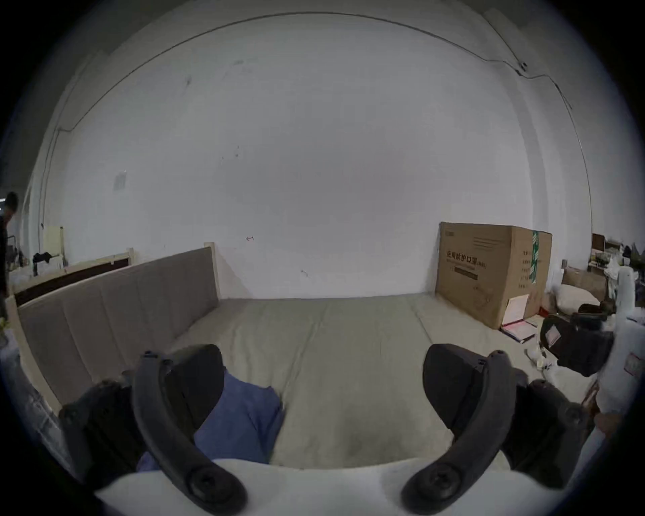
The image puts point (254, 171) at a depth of 105 cm.
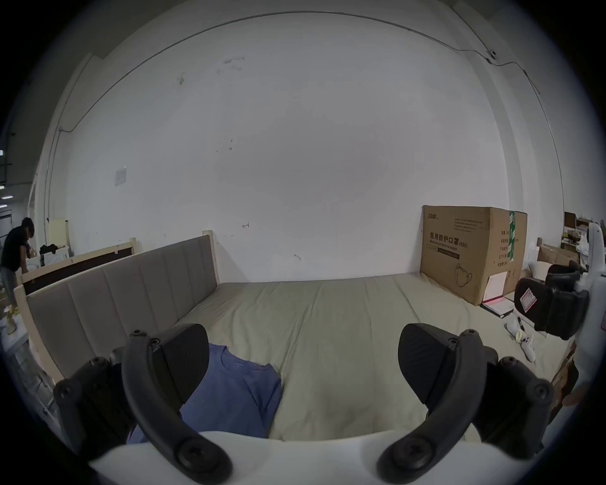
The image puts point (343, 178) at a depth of 108 cm.
